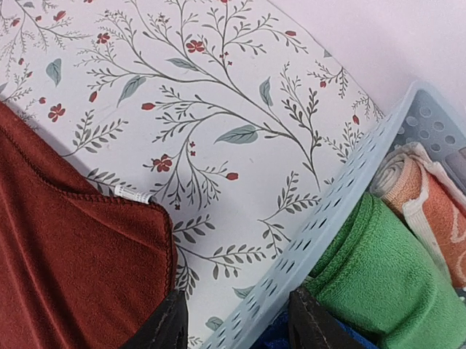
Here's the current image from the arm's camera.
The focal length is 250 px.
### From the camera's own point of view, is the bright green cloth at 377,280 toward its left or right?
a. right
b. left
a

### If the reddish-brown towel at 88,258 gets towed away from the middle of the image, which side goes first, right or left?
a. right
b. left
b

